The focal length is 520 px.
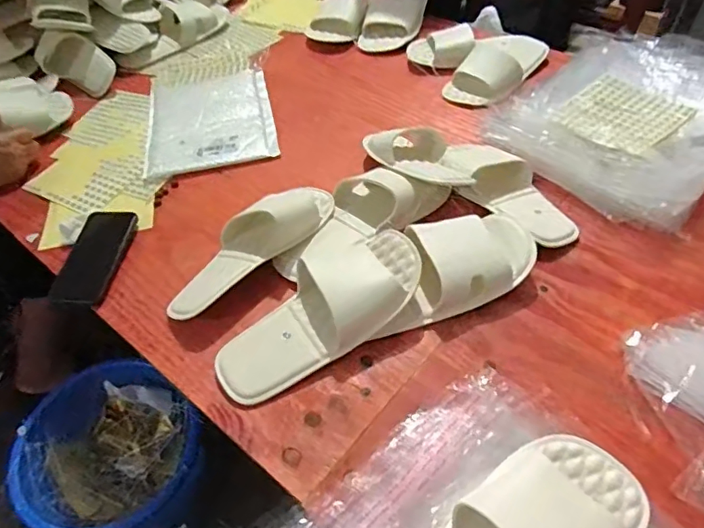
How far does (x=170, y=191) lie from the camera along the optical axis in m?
0.811

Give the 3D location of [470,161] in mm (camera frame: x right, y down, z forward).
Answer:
(171, -149, 771)

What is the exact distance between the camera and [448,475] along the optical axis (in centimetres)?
48.4

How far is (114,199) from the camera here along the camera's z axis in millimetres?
803

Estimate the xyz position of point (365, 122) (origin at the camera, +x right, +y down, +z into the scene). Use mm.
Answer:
(22, -247, 924)

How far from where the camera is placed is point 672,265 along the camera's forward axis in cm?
67.8

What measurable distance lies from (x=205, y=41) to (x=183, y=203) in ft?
1.617

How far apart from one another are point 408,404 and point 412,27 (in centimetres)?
83.6

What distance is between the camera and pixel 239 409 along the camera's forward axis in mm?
567

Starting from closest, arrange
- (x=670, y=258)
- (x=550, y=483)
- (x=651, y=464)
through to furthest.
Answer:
(x=550, y=483) < (x=651, y=464) < (x=670, y=258)

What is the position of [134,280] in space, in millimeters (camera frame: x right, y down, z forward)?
(-299, 23, 704)

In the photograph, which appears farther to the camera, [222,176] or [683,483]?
[222,176]

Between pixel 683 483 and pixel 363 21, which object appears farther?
pixel 363 21

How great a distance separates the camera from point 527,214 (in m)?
0.710

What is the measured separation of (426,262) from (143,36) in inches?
33.72

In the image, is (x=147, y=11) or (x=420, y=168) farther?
(x=147, y=11)

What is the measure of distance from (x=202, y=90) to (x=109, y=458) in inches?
26.38

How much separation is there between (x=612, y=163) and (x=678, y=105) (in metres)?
0.205

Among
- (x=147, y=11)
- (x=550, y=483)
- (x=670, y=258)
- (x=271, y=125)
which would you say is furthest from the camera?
(x=147, y=11)

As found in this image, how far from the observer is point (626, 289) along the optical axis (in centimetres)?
65.3

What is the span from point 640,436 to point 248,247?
494mm

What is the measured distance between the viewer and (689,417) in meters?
0.532

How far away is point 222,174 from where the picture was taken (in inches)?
32.21
